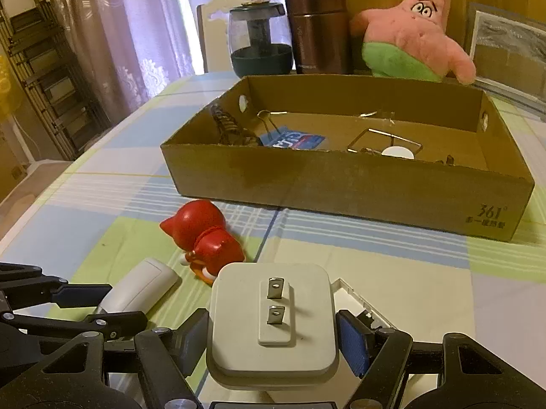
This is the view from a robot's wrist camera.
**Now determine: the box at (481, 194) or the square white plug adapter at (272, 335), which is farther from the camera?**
The box

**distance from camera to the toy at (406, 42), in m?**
~0.396 m

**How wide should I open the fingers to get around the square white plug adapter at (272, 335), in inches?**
~1.9 in

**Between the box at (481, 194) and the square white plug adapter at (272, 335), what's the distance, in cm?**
~19.5 cm

